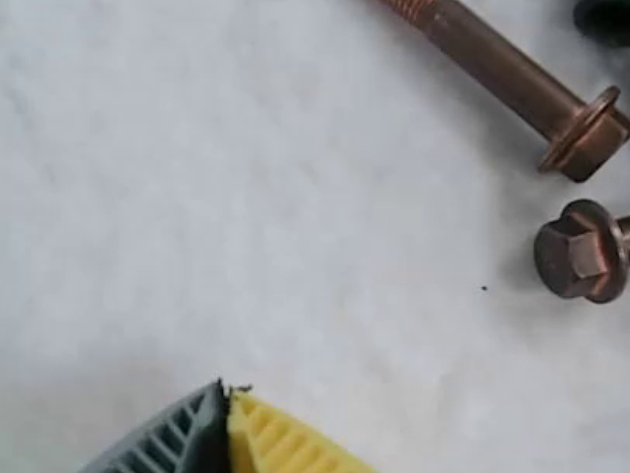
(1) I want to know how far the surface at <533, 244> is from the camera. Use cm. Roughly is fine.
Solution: about 15 cm
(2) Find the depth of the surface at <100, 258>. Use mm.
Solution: about 157 mm
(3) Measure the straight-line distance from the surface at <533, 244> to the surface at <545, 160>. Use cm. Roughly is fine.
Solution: about 2 cm
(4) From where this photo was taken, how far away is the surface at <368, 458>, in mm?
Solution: about 143 mm
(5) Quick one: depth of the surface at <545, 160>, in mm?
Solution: about 149 mm
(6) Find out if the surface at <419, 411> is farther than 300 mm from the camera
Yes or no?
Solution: no
